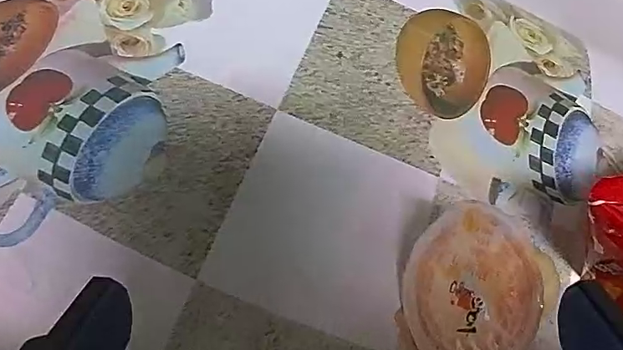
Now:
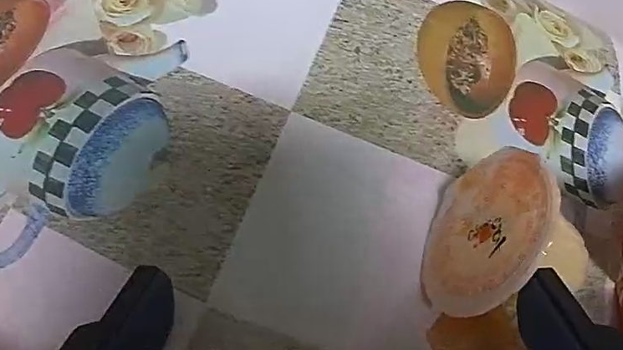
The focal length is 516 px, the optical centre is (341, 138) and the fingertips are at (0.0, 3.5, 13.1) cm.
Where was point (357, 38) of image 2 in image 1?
[340, 43]
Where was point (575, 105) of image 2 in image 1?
[546, 108]
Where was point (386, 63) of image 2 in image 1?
[366, 66]
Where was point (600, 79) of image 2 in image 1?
[572, 84]
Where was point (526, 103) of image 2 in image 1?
[497, 105]
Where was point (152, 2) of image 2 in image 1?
[152, 8]
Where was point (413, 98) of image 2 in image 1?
[390, 100]
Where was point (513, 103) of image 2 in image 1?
[484, 105]
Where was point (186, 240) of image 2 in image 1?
[180, 224]
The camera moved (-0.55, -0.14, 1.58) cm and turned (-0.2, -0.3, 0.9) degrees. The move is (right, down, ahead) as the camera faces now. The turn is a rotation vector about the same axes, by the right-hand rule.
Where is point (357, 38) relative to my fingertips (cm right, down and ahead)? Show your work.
Same point in image 1: (340, 43)
Lens distortion: small
Corrected for the turn = (340, 43) rotated by (0.2, 0.3, -0.9) degrees = (341, 41)
Parallax in x = 341 - 357 = -16 px
Pixels from centre = 341 - 341 = 0 px
Depth = (focal length * move right - pixels from centre * move ahead) / parallax = (516 * (-0.55) - 0 * 1.58) / (-16) = (-283.8 - 0) / (-16) = -283.8 / (-16) = 17.7 cm
Right of the camera = (x - centre x) * depth / focal length = (357 - 341) * 17.7 / 516 = 0.5 cm
Down from the camera = (y - centre y) * depth / focal length = (38 - 138) * 17.7 / 516 = -3.4 cm
From the fingertips = (right, down, depth) - fingertips = (0.5, -3.4, 17.7) - (0.0, 3.5, 13.1) = (0.5, -6.9, 4.6) cm
Is that point where the fingertips would close? no
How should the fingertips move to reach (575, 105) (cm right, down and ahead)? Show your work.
Same point in image 1: (546, 108)
Lens distortion: too large to triangulate
Depth ≈ 18.8 cm
Right of the camera ≈ 9.2 cm
Down from the camera ≈ -1.3 cm
From the fingertips = (right, down, depth) - fingertips = (9.2, -1.3, 18.8) - (0.0, 3.5, 13.1) = (9.2, -4.8, 5.7) cm
Is that point where the fingertips would close? no
